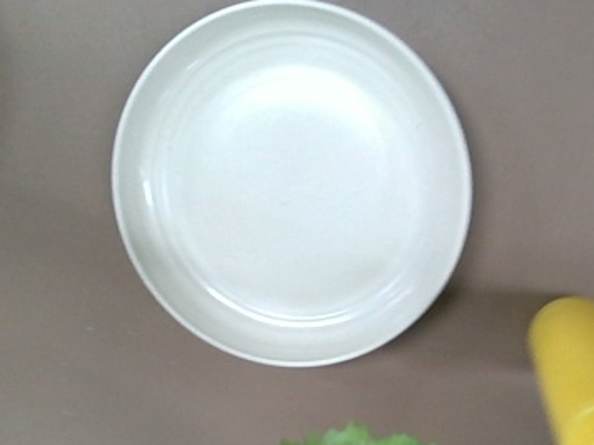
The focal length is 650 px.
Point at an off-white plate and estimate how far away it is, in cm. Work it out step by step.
Location: (292, 177)
Edges: (161, 52), (422, 312)
Apparent size = sqrt((422 - 161)**2 + (312 - 52)**2) = 368 px
Real size ~ 19.7 cm
Distance from the camera = focal length * real size / apparent size = 650 * 19.7 / 368 = 34.8 cm
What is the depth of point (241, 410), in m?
0.412
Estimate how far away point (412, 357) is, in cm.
38.2
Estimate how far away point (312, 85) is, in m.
0.350
